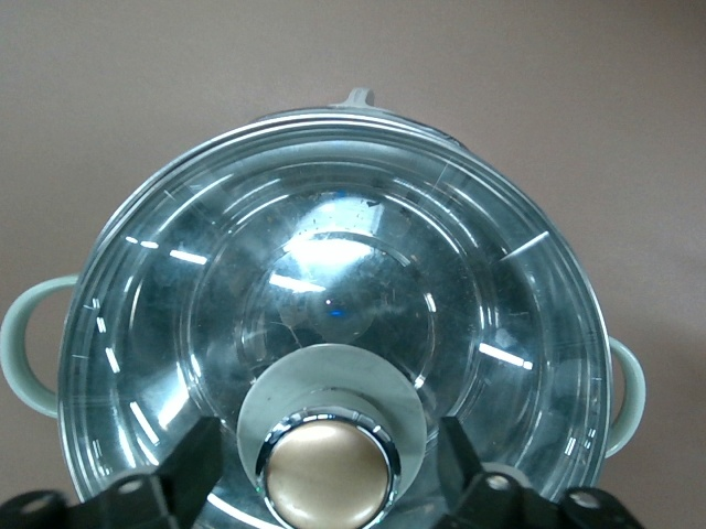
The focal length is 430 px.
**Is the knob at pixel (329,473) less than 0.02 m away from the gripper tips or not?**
No

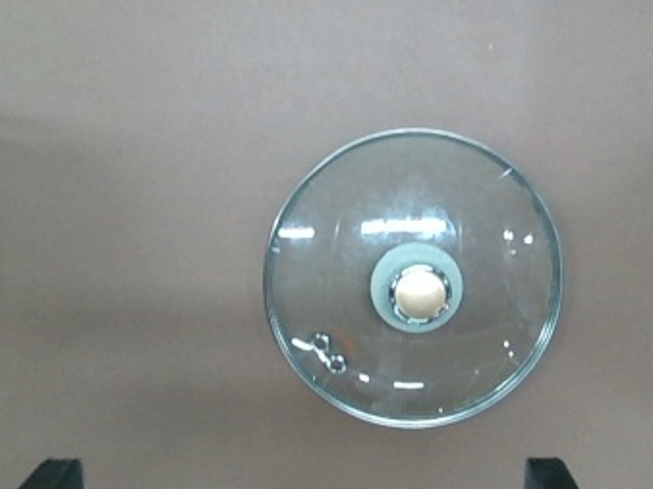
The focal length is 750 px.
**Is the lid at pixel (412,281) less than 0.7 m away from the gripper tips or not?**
Yes

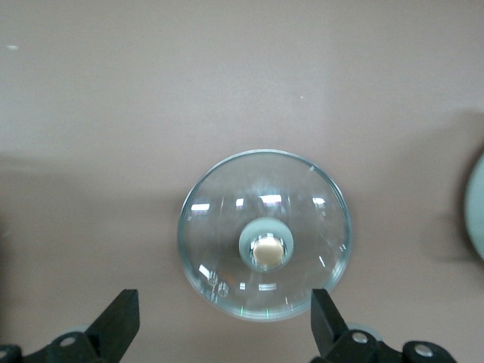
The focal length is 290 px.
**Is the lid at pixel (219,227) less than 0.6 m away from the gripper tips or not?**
Yes

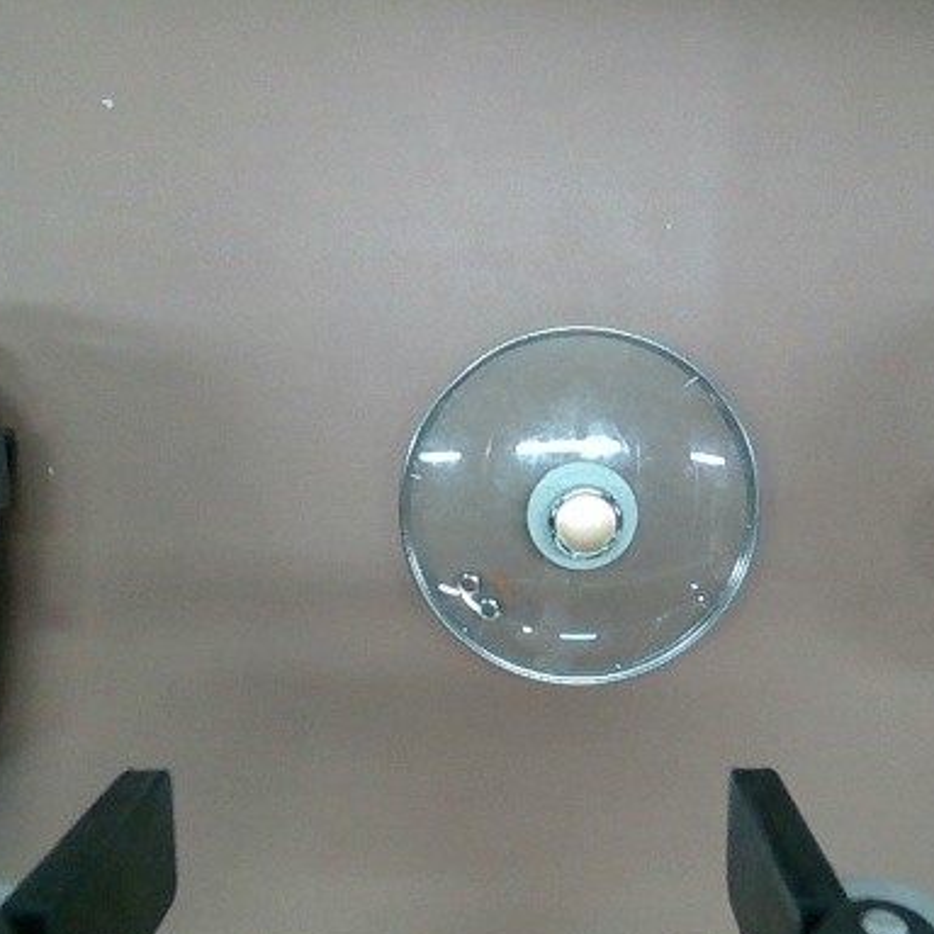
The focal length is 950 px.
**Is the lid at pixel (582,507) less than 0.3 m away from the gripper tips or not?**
No

